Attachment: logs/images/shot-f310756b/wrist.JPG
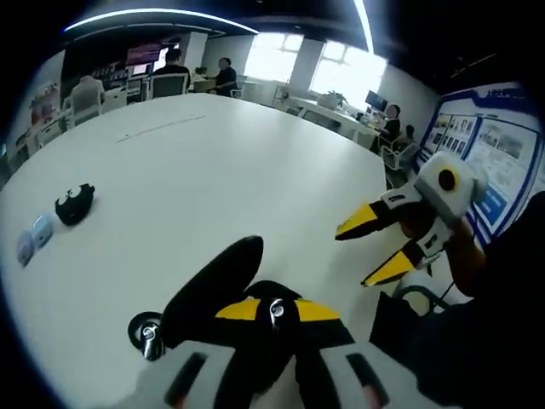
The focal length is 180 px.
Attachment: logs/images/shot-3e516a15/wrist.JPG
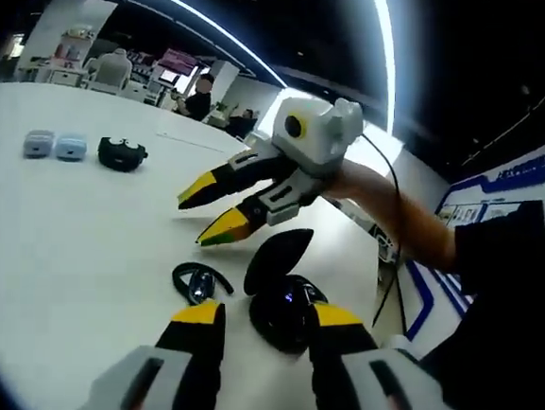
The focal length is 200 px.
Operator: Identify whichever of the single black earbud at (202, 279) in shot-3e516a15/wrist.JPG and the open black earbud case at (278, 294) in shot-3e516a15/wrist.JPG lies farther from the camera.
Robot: the open black earbud case
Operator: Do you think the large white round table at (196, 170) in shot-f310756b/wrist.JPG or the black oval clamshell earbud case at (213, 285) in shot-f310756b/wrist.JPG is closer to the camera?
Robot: the black oval clamshell earbud case
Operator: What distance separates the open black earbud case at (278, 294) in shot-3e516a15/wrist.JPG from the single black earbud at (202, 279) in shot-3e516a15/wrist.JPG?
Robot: approximately 64 millimetres
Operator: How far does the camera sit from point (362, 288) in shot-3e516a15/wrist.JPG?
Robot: approximately 287 millimetres
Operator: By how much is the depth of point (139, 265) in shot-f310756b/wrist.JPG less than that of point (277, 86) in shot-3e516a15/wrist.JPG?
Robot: 5149 millimetres
